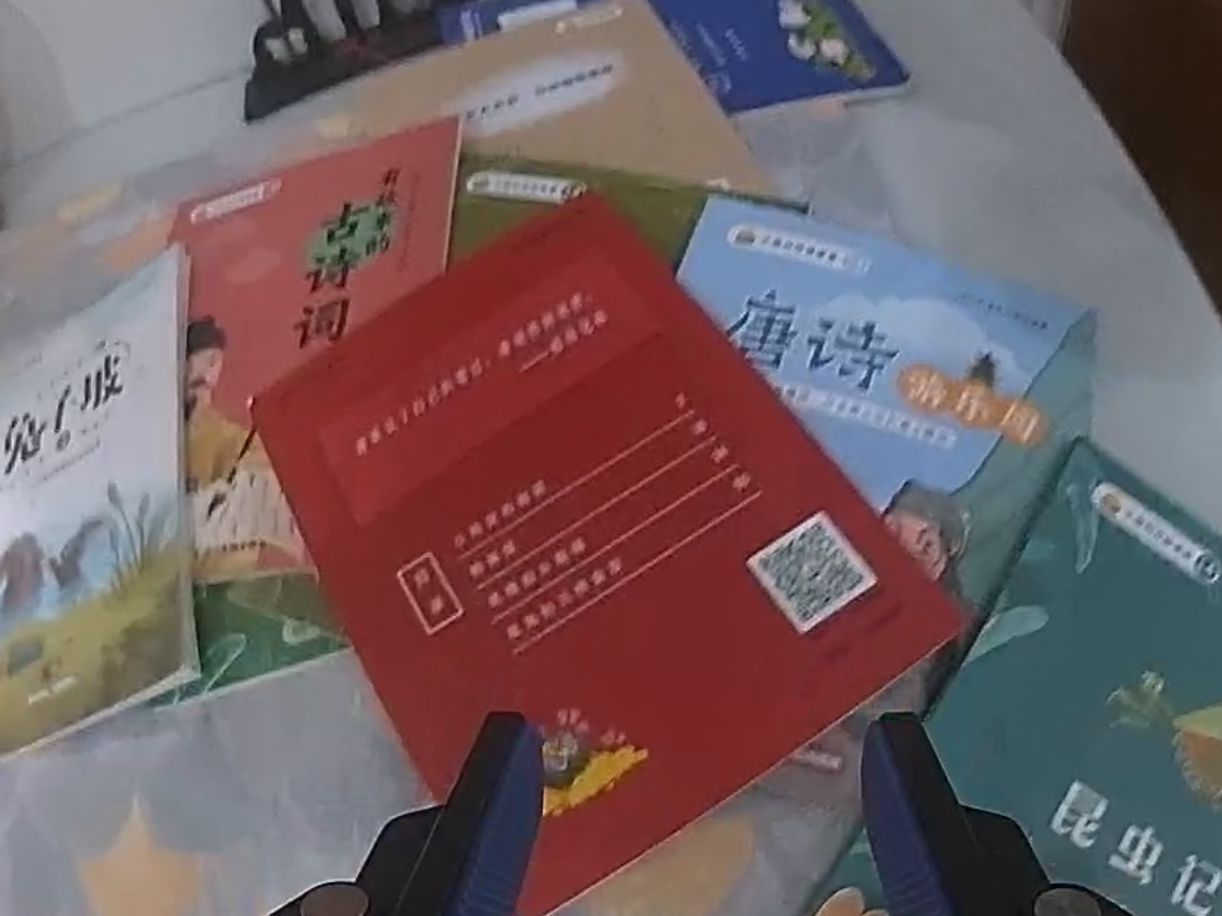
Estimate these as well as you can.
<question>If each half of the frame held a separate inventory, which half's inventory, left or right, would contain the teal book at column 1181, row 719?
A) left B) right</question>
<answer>B</answer>
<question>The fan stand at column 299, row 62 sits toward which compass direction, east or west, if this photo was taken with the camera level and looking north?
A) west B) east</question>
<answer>A</answer>
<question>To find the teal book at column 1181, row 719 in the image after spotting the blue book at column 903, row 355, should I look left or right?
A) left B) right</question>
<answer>B</answer>
